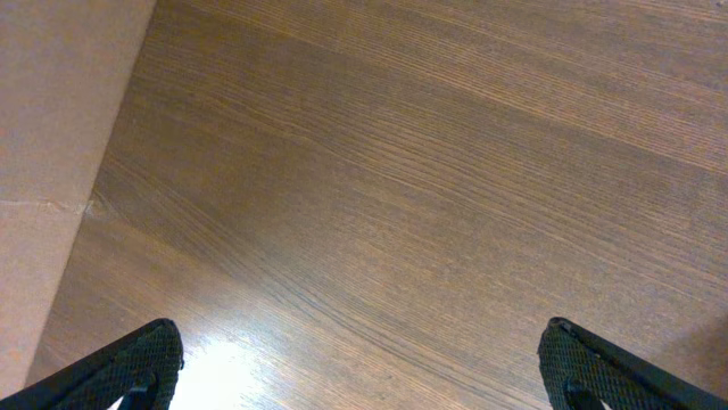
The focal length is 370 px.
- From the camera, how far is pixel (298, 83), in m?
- Somewhere near 0.410 meters.
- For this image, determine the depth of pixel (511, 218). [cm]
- Around 34.9 centimeters.
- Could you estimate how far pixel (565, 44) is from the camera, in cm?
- It's roughly 34.2 centimeters from the lens.
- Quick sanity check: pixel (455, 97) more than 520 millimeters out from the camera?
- No
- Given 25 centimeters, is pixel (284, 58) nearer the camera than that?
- No
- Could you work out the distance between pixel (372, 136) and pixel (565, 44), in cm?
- approx 20.1 centimeters
